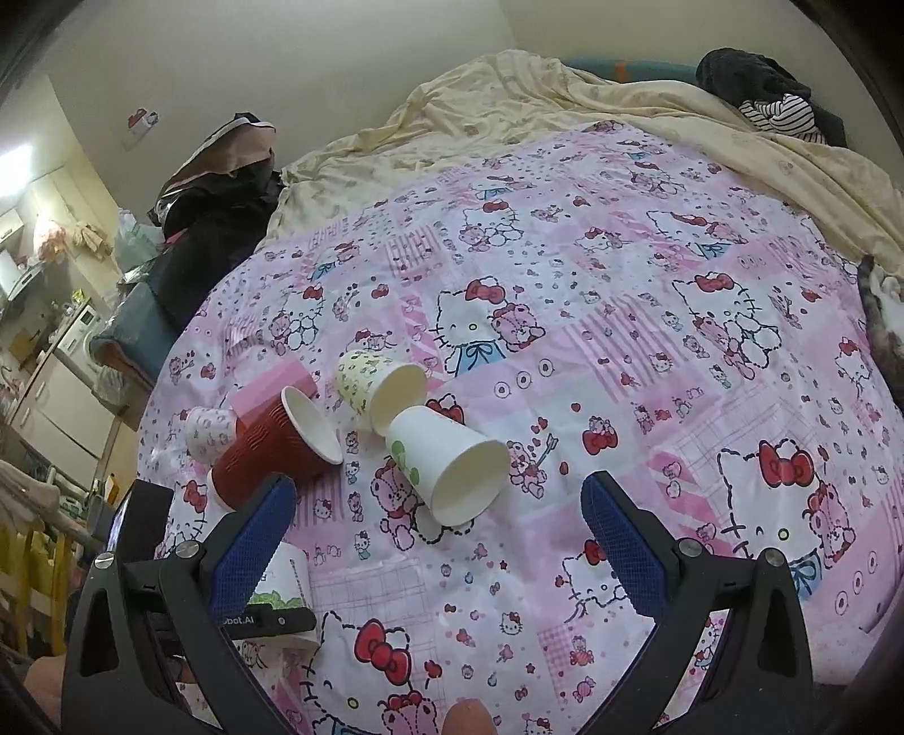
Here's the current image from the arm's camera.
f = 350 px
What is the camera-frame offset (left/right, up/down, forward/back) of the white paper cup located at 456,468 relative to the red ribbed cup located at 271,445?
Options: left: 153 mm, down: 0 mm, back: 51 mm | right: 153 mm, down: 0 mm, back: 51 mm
right: 153 mm, down: 0 mm, back: 51 mm
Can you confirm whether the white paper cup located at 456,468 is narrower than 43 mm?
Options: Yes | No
No
